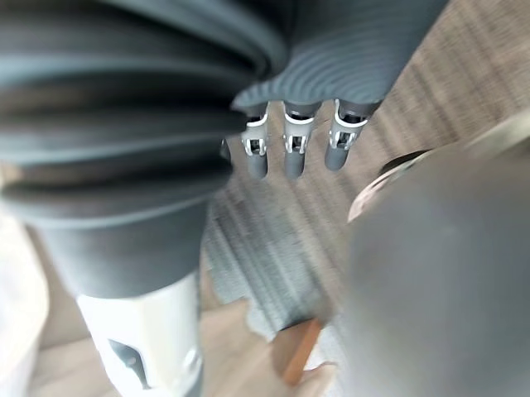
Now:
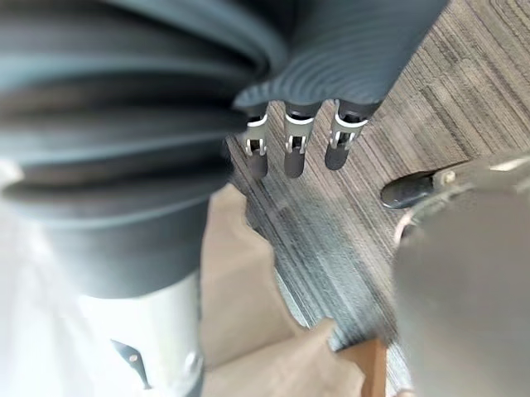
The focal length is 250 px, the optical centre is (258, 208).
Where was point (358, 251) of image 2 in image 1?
[302, 242]
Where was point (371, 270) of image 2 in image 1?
[312, 260]
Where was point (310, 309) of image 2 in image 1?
[260, 293]
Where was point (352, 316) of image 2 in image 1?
[295, 299]
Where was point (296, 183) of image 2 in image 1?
[251, 179]
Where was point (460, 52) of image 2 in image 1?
hidden
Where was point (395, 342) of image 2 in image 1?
[330, 323]
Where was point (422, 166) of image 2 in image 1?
[356, 168]
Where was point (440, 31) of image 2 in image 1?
hidden
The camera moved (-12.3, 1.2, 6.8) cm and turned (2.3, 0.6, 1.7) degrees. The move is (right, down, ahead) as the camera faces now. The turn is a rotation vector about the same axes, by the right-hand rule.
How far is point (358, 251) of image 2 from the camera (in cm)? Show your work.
Match in image 1: (302, 242)
Lens distortion: small
Corrected for the turn = (302, 242) rotated by (-2.3, -0.6, -1.7) degrees = (301, 251)
Parallax in x = 301 - 358 = -57 px
Pixels from centre = 301 - 258 = 43 px
Depth = (focal length * move right - pixels from centre * move ahead) / parallax = (250 * (-12.3) - 43 * 6.8) / (-57) = (-3075 - 292.4) / (-57) = -3367.4 / (-57) = 59.1 cm
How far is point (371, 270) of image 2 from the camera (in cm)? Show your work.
Match in image 1: (312, 260)
Lens distortion: small
Corrected for the turn = (312, 260) rotated by (-2.3, -0.6, -1.7) degrees = (311, 269)
Parallax in x = 311 - 371 = -60 px
Pixels from centre = 311 - 258 = 53 px
Depth = (focal length * move right - pixels from centre * move ahead) / parallax = (250 * (-12.3) - 53 * 6.8) / (-60) = (-3075 - 360.4) / (-60) = -3435.4 / (-60) = 57.3 cm
